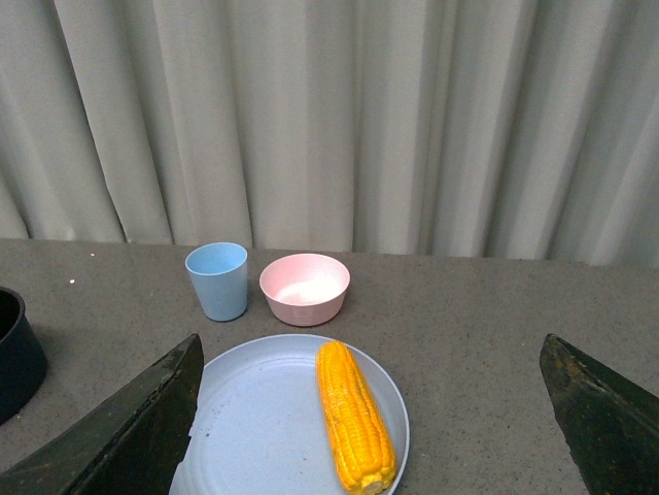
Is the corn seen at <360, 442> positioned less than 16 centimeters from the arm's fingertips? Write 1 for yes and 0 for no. 0
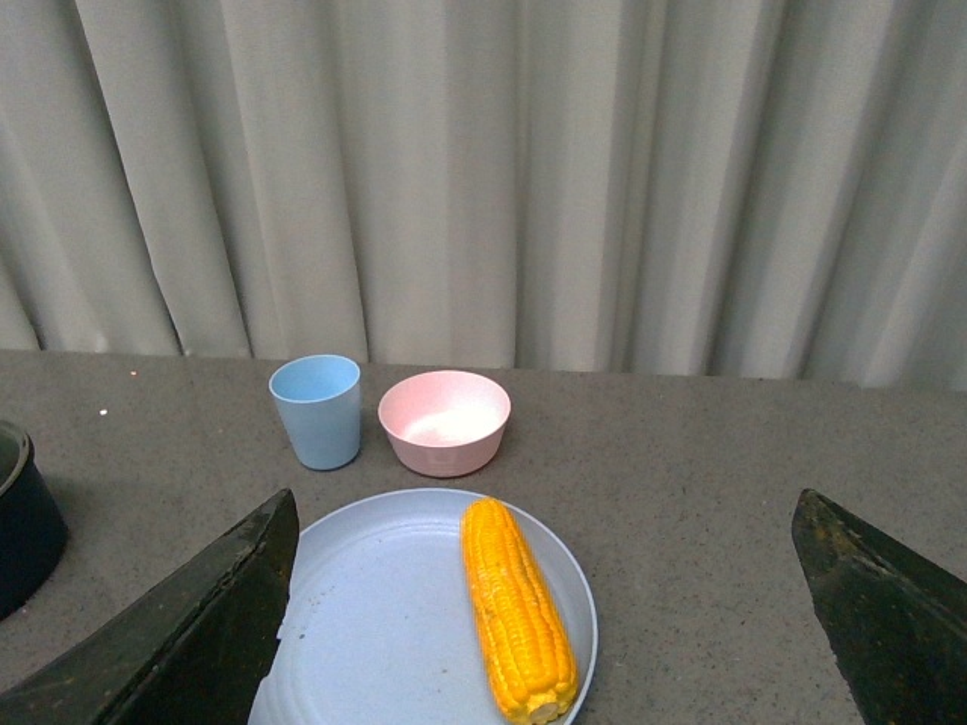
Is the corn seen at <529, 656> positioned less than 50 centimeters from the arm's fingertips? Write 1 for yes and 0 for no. 1
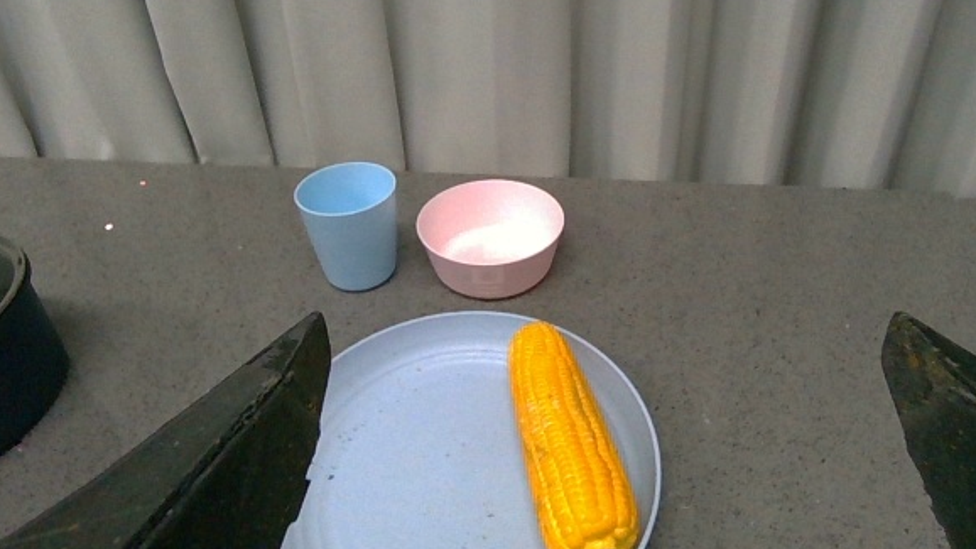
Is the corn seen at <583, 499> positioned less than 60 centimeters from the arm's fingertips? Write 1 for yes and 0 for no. 1
